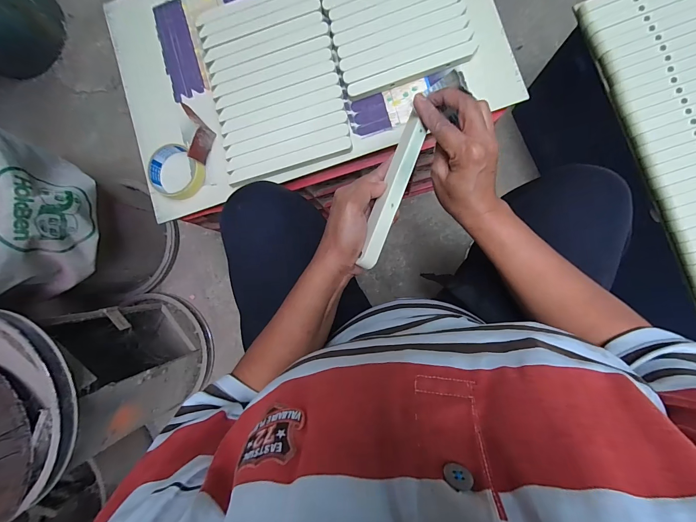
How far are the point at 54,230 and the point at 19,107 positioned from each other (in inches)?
26.54

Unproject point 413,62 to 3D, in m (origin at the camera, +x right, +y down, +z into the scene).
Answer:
(0.098, -0.295, 0.473)

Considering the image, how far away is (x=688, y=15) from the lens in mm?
416

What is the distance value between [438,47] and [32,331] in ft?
2.33

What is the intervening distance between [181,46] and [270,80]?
0.17m

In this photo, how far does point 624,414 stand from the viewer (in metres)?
0.16

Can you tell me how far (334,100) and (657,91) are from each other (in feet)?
1.44

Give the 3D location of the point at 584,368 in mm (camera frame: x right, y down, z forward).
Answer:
(139, 63, 188)

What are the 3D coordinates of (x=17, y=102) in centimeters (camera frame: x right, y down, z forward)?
(-89.4, -42.9, 86.2)

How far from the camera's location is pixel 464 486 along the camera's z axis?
5.88 inches

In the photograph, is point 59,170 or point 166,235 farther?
point 166,235

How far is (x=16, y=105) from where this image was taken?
86.3cm

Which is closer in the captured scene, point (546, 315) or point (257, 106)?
point (546, 315)

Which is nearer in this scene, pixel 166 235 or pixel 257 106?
pixel 257 106

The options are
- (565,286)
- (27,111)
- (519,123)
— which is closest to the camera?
(565,286)

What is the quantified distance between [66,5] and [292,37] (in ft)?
2.71

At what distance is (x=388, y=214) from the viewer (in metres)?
0.31

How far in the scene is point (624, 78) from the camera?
1.416 feet

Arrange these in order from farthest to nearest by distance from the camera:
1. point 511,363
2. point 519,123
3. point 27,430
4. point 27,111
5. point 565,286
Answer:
point 27,111 → point 519,123 → point 27,430 → point 565,286 → point 511,363

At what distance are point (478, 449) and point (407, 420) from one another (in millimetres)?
37

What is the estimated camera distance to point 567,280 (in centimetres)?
29.4

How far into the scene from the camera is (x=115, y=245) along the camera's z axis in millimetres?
705

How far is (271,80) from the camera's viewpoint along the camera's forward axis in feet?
1.62
